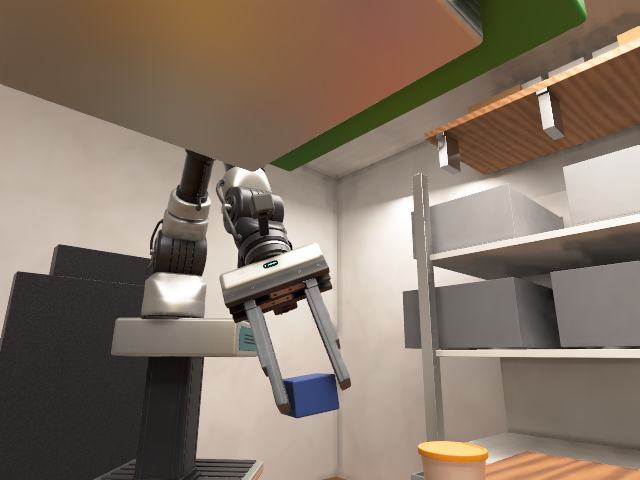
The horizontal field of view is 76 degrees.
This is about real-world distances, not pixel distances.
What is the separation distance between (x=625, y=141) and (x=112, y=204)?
10.052ft

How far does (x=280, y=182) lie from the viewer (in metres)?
3.598

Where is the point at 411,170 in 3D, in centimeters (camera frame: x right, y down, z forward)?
(76.0, -57.7, 342.1)

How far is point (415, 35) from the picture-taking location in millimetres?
125

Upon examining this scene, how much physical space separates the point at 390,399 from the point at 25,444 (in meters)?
2.504

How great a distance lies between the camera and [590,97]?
6.630 feet

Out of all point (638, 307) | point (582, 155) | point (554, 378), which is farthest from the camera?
point (582, 155)

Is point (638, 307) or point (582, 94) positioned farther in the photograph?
point (582, 94)

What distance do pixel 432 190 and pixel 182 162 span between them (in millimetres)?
1904

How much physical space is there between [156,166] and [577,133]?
8.701ft

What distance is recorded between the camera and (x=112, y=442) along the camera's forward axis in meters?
1.292

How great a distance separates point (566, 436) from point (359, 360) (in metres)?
1.596

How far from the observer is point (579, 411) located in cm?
216.8

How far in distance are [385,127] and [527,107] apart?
1.223 meters

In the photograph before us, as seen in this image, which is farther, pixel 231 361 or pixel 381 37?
pixel 231 361

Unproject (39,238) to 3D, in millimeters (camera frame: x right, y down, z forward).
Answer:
(-1572, -8, 2309)

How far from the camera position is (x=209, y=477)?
3.089 ft

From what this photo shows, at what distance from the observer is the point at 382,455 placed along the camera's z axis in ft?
10.194

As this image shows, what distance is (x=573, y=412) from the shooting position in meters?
2.187

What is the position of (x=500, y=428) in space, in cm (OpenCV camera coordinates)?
(110.4, 115.3, 251.9)

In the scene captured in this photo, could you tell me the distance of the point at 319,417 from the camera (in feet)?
11.099

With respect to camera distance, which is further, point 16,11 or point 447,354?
point 447,354

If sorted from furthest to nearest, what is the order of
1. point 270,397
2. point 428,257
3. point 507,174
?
point 270,397, point 507,174, point 428,257
